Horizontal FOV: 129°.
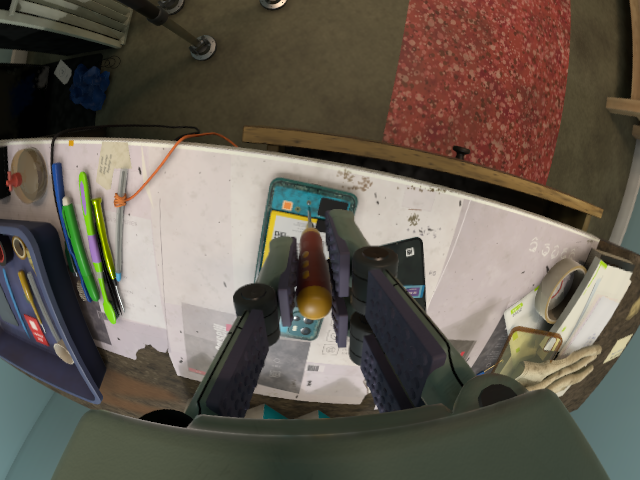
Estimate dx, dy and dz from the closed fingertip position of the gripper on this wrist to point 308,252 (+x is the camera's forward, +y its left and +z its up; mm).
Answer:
(8, 2, 7)

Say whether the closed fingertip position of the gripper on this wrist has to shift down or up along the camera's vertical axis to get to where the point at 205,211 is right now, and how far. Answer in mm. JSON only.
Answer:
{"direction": "up", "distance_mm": 39}

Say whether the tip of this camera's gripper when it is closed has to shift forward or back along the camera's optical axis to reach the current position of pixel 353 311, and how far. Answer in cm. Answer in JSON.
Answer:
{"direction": "back", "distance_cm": 2.0}

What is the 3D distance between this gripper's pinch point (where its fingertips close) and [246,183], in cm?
13.5

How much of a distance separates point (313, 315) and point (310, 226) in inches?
3.17

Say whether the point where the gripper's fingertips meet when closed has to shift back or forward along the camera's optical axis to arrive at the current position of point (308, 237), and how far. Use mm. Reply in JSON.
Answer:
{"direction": "forward", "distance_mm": 26}

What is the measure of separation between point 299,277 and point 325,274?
11 millimetres

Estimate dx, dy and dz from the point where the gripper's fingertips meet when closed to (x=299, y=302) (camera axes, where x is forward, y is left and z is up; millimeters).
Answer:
(-20, 5, -12)

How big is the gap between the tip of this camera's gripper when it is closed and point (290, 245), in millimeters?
15

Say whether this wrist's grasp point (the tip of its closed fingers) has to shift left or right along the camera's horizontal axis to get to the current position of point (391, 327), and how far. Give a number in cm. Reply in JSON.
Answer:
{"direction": "right", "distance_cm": 2.1}

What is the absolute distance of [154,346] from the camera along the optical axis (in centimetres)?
30.6

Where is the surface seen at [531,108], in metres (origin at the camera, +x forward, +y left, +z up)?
(0.891, -0.905, 0.563)

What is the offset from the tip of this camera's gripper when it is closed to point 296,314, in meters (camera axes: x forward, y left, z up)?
(0.148, 0.020, -0.062)

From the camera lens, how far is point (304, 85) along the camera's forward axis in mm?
861

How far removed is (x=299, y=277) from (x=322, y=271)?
0.010 metres

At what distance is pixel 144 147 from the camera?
214 mm

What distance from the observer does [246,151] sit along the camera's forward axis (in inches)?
8.80

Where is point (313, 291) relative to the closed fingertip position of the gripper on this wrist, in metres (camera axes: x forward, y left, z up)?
(-0.020, -0.001, -0.007)

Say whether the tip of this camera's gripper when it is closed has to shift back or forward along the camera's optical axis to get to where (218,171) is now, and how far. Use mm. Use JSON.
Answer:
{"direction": "forward", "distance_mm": 99}

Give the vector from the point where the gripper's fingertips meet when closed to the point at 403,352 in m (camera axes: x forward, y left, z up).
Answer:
(-0.069, -0.023, -0.013)
